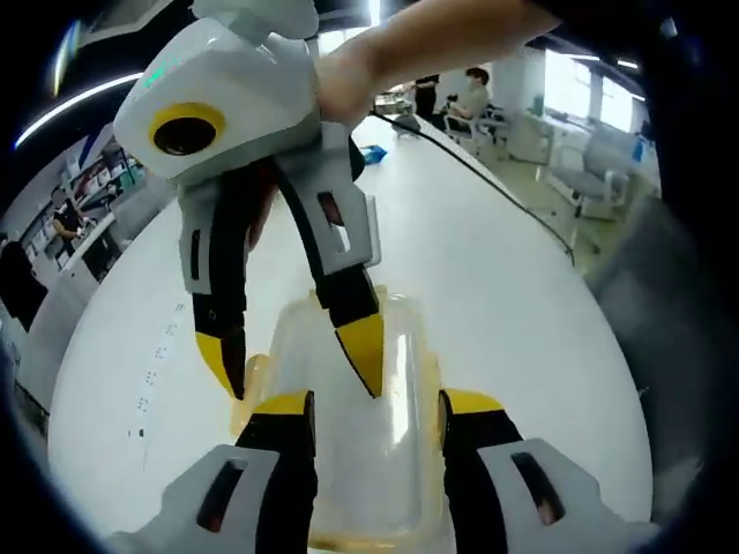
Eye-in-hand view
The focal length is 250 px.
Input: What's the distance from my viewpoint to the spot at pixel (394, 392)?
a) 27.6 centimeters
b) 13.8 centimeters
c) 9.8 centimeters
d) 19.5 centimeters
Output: d) 19.5 centimeters
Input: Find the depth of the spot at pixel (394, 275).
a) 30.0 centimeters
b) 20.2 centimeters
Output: a) 30.0 centimeters
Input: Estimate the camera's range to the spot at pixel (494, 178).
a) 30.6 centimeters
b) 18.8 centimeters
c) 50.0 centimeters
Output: c) 50.0 centimeters
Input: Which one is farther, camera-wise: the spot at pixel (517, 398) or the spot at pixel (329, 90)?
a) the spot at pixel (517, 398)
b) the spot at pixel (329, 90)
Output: a) the spot at pixel (517, 398)
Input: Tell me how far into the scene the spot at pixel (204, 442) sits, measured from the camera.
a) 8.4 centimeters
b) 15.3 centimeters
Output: b) 15.3 centimeters
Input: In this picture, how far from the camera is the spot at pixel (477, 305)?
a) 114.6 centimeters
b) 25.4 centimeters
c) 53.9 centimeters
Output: b) 25.4 centimeters
